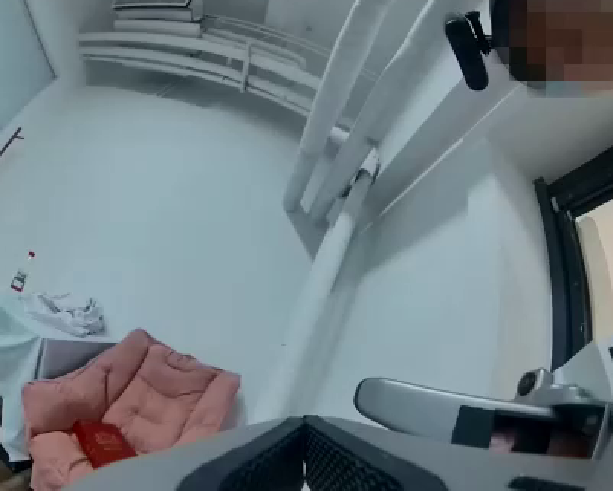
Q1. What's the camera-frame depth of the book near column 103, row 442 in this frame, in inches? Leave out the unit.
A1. 16

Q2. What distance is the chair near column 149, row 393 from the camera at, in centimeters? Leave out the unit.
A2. 77

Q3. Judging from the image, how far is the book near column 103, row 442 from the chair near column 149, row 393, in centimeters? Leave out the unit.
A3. 36

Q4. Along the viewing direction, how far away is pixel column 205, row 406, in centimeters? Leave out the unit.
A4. 77

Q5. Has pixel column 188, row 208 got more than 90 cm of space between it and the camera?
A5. yes

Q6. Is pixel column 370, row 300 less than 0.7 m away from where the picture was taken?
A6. no

